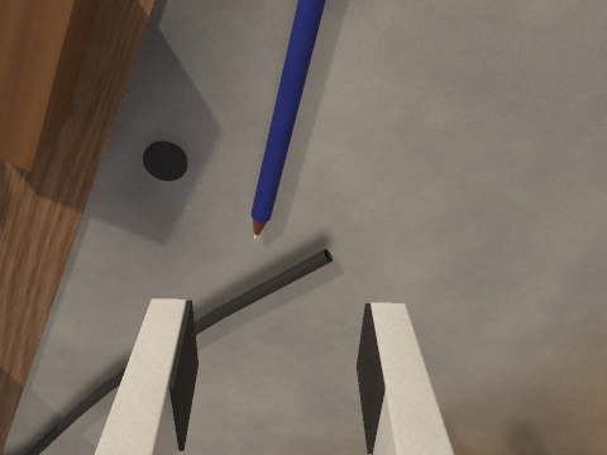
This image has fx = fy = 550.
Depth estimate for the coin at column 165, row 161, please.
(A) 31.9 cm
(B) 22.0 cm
B
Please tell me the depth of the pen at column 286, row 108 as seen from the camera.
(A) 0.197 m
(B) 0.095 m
A
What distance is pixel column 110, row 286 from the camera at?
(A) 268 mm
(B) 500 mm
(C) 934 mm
A
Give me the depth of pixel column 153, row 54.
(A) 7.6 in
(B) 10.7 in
A
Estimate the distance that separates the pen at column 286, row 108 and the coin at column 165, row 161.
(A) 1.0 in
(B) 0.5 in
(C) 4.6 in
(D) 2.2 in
D
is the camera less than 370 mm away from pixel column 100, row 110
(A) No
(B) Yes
B
